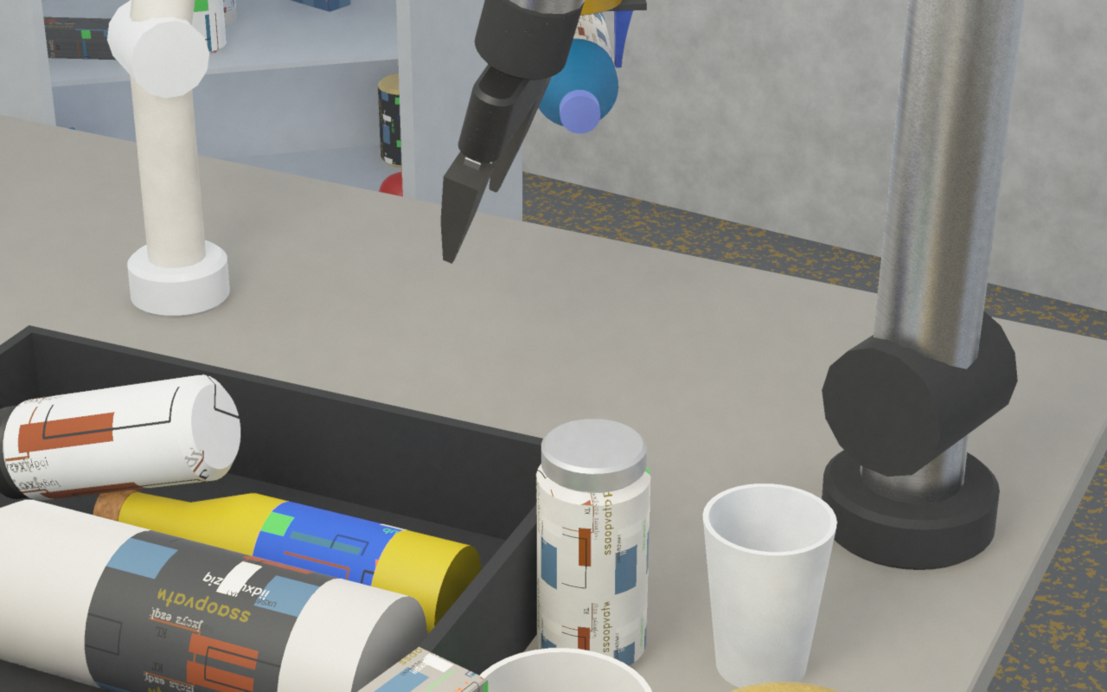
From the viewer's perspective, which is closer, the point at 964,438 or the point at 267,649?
the point at 267,649

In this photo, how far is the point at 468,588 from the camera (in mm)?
1087

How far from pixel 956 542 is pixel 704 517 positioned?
19.9 cm

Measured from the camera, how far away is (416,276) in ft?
5.223

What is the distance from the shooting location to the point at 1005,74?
43.94 inches

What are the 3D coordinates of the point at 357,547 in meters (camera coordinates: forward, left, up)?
(1.148, 0.108, -0.112)

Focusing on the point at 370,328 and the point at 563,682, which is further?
the point at 370,328

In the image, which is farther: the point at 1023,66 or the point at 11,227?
the point at 1023,66

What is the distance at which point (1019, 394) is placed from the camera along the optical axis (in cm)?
142.9

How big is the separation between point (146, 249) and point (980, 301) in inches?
25.97

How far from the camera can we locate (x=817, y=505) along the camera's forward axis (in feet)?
3.688

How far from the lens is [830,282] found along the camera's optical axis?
3562 millimetres

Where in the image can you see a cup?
[765,585]

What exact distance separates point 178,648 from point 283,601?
59 millimetres

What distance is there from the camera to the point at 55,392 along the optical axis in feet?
4.458

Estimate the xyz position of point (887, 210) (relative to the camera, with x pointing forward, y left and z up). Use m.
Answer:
(1.177, -0.189, 0.077)

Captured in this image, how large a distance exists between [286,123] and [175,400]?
167.5cm

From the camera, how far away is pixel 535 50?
4.297ft
